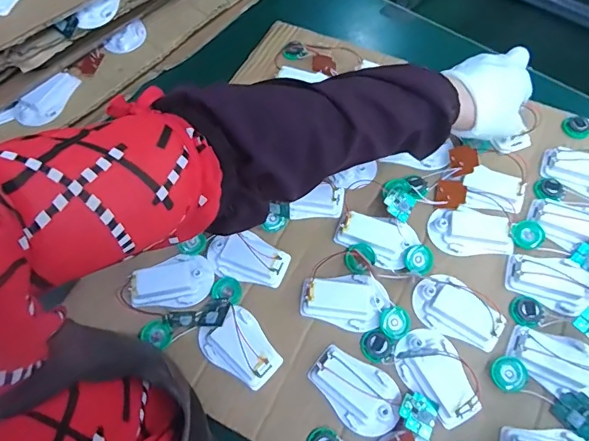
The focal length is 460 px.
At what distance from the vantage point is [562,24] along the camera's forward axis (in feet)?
5.122

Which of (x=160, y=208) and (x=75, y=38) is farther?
(x=75, y=38)

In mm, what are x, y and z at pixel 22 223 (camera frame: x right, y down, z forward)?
(-125, 1, 210)

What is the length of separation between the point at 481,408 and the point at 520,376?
4.4cm

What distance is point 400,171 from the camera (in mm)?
493

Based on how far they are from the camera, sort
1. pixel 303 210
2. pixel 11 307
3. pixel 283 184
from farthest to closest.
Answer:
pixel 303 210, pixel 283 184, pixel 11 307

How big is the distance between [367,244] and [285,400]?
0.160 meters

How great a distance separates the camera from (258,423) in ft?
1.264

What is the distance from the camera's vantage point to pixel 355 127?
13.21 inches

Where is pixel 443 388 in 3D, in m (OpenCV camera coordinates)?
(0.124, 0.140, 0.378)

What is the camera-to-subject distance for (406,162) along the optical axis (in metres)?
0.491

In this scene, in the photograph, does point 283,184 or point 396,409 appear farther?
point 396,409

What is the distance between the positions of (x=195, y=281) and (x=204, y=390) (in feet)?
0.321

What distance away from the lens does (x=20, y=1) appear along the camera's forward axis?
0.445 meters

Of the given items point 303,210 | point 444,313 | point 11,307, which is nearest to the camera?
point 11,307

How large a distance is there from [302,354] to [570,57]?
1620 mm

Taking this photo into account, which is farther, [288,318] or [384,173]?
[384,173]

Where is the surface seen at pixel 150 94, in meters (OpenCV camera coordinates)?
(-0.095, -0.083, 0.302)

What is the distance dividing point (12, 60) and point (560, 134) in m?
0.573

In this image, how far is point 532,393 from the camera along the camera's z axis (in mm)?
382

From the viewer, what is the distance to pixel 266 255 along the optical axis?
1.420 feet

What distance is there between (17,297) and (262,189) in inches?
6.36

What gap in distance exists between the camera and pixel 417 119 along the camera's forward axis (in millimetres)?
370
